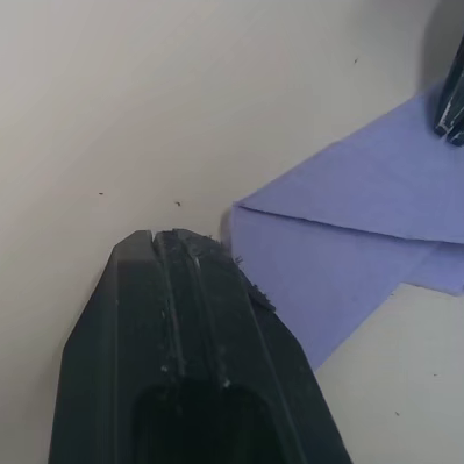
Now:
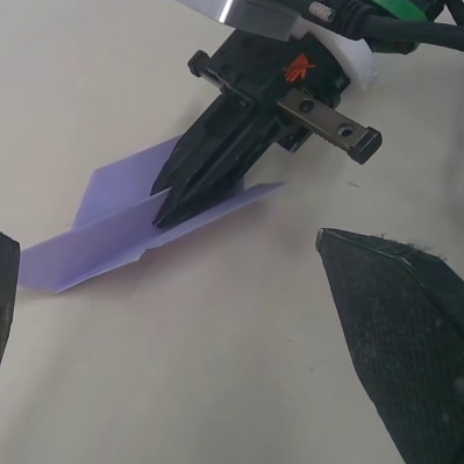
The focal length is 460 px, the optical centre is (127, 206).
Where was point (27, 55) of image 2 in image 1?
out of view
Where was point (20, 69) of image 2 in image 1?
out of view
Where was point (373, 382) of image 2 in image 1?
on the gripper
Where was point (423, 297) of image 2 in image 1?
on the gripper
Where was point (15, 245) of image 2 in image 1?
on the gripper
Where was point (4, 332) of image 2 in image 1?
on the gripper
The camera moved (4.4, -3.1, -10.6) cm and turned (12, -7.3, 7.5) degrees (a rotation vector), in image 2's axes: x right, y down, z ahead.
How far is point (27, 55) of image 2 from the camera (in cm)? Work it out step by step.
Same point in image 1: out of view, so can't triangulate
Depth ≈ 37.9 cm
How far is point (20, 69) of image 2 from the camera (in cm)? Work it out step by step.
Same point in image 1: out of view, so can't triangulate
Depth ≈ 36.5 cm
